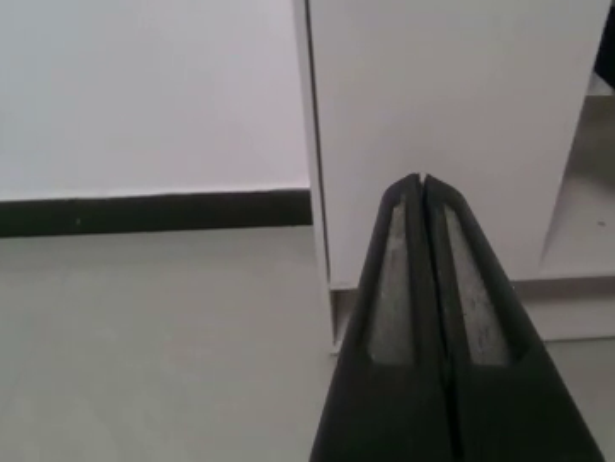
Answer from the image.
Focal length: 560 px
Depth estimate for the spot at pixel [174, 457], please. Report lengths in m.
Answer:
0.702 meters
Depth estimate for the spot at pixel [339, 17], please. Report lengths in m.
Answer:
0.438 meters
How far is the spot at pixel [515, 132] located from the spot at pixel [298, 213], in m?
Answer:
0.475 meters
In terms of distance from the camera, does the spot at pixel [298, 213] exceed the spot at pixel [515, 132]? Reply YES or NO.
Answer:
YES
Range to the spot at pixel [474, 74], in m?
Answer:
0.473 meters
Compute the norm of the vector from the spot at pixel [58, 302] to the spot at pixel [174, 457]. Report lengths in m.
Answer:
0.327 meters
